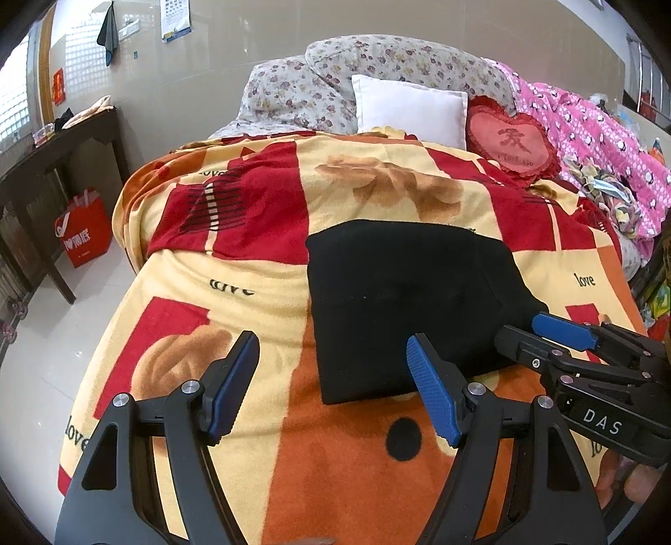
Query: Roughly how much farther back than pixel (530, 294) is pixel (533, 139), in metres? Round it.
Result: Approx. 0.44 m.
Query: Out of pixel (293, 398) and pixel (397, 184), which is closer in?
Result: Pixel (293, 398).
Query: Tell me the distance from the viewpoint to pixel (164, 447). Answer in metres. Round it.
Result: Approx. 0.14 m.
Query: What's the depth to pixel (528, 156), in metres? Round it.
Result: Approx. 0.63 m.
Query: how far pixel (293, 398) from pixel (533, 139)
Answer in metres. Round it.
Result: Approx. 1.06 m.
